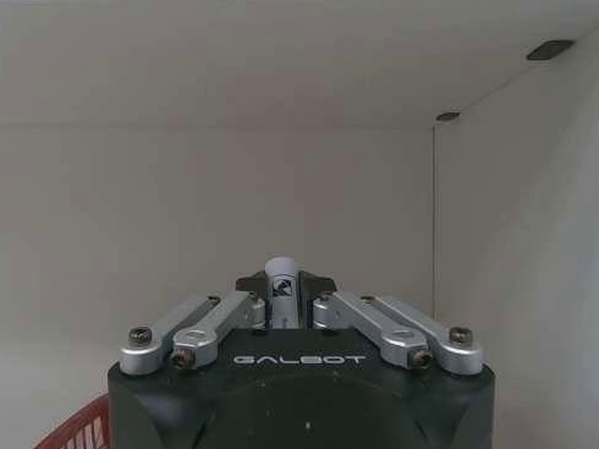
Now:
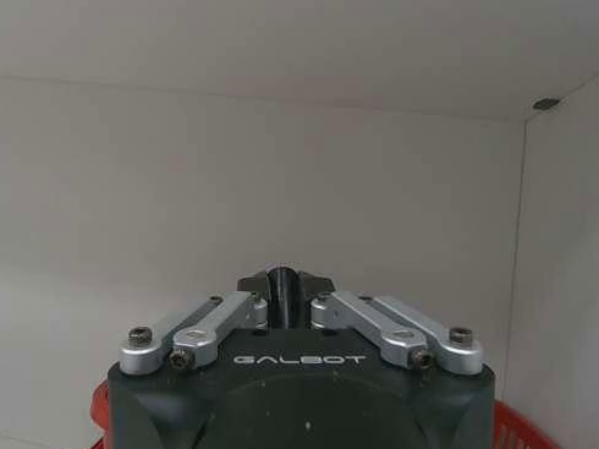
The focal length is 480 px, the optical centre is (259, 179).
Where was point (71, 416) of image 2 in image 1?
out of view
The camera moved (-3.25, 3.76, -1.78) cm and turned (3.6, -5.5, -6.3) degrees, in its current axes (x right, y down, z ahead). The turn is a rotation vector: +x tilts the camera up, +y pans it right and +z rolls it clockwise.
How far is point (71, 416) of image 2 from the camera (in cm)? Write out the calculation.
Match in image 1: out of view, so can't triangulate
Depth ≈ 35.5 cm
